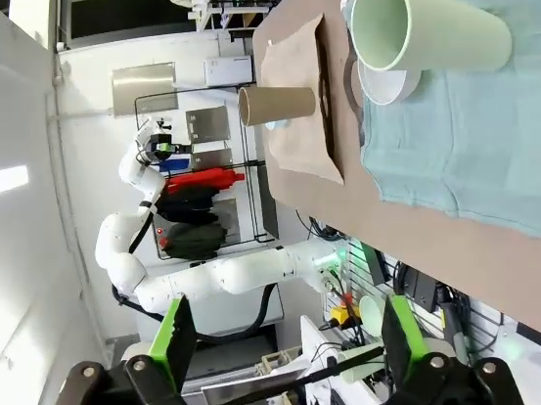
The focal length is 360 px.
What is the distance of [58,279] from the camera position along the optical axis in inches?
137.30

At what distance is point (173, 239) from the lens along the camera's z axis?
427.8cm

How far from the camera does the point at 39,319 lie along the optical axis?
291.8 cm

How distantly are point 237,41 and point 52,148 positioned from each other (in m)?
2.658

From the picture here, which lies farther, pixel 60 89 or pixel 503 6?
pixel 60 89

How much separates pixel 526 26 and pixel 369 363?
0.784 metres

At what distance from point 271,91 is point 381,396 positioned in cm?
88.1

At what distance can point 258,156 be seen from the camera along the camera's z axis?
4.583 meters

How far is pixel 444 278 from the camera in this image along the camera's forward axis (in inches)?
18.38

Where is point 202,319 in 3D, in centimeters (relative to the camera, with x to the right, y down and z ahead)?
(-91.8, 156.9, 455.1)

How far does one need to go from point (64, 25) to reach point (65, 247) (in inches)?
108.42

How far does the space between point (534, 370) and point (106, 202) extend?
458.9 centimetres

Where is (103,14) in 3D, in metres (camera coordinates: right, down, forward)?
(-2.073, -2.328, 3.616)

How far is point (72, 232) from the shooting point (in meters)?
3.985

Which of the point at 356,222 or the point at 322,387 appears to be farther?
the point at 322,387

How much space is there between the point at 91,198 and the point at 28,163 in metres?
1.112

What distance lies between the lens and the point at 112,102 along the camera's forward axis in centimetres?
400.2

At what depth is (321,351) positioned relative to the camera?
1.231 meters

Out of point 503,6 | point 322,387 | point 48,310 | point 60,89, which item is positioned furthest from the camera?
point 60,89

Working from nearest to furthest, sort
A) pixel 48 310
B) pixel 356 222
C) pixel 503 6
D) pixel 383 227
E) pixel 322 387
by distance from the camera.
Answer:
1. pixel 503 6
2. pixel 383 227
3. pixel 356 222
4. pixel 322 387
5. pixel 48 310

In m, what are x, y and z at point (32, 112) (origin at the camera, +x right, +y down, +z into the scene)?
(-2.637, -1.006, 3.235)

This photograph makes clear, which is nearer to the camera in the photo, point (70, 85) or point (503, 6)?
point (503, 6)

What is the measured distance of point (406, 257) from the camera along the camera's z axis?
55.5 cm
